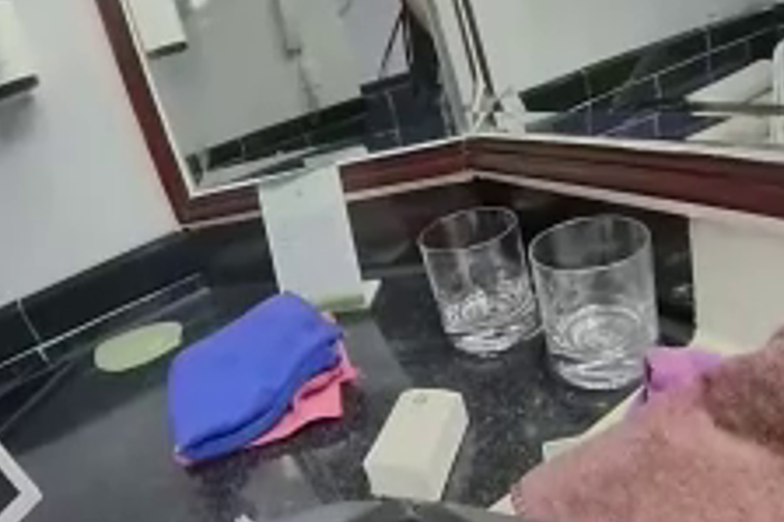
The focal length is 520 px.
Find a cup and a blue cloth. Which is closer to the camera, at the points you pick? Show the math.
Cup: at (579, 292), depth ≈ 30.9 cm
Blue cloth: at (239, 380), depth ≈ 40.8 cm
Depths: 30.9 < 40.8
Answer: cup
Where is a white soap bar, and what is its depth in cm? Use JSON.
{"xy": [418, 446], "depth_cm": 28.8}
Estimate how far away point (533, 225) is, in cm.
44.7
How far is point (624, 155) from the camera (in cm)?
33.8
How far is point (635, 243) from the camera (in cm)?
32.7
